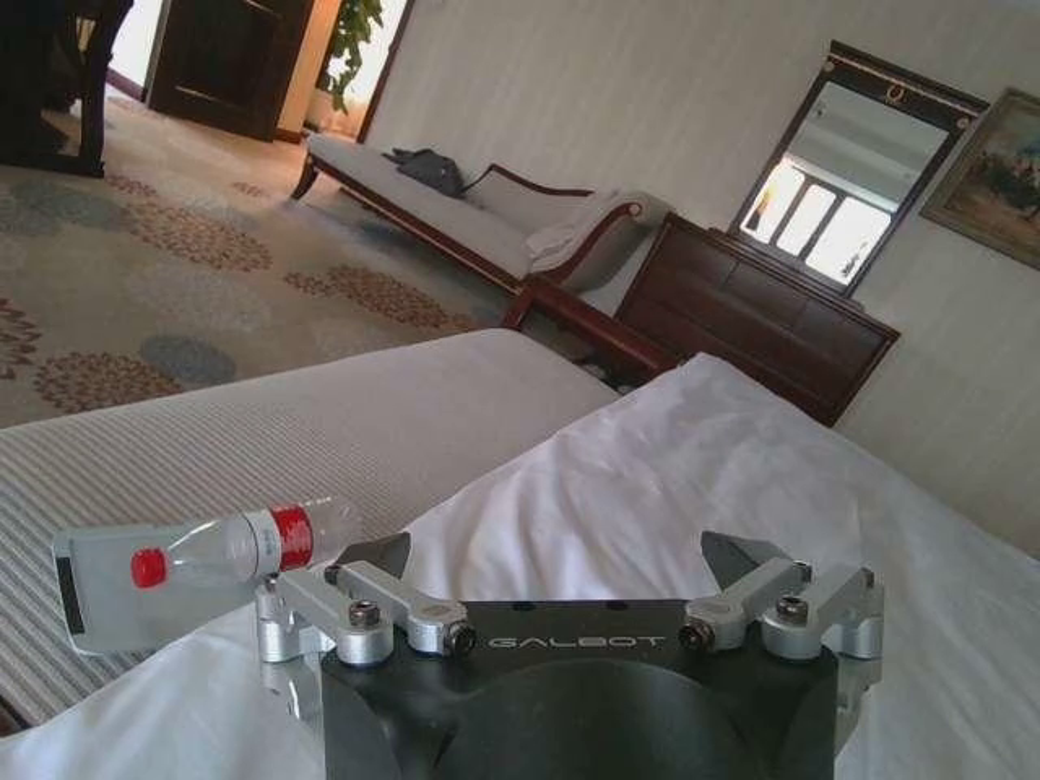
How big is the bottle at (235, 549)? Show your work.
True size ≈ 21.1 cm
Edge pixels: (133, 573), (359, 520)
Apparent size = √((359 - 133)² + (573 - 520)²) = 232 px
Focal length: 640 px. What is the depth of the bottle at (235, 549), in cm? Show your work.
Distance = focal length × true size / apparent size = 640 × 21.1 / 232 = 58.2 cm
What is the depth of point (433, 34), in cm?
387.9
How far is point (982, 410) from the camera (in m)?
3.115
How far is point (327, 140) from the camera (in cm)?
348.3
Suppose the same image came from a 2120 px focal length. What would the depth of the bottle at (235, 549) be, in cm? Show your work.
Distance = focal length × true size / apparent size = 2120 × 21.1 / 232 = 192.8 cm
